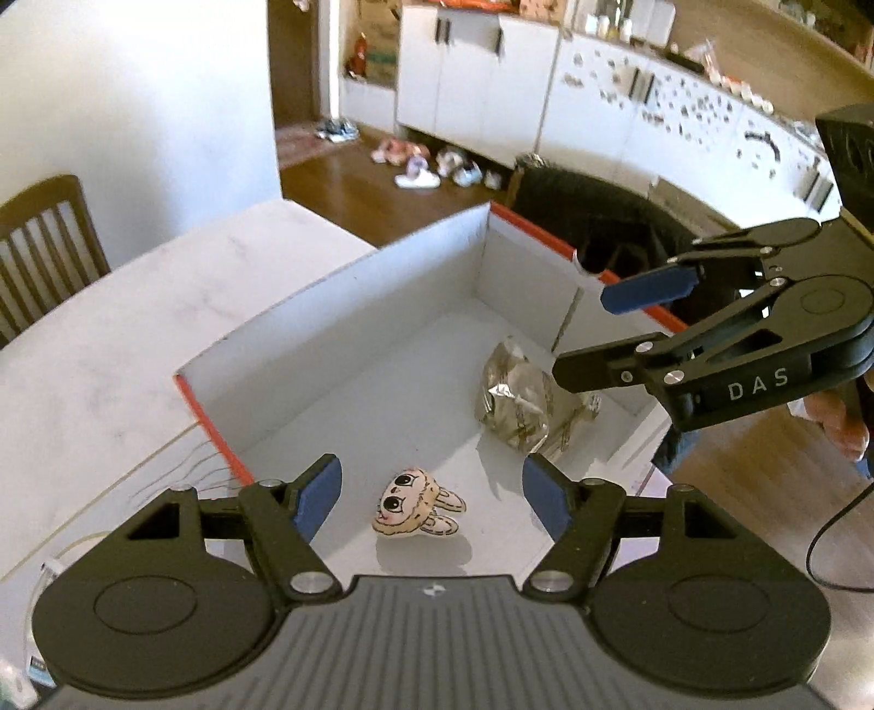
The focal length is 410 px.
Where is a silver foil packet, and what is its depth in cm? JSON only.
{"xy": [520, 403], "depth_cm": 27.1}
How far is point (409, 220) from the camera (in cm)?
185.1
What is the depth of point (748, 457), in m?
1.169
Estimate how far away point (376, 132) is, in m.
2.446
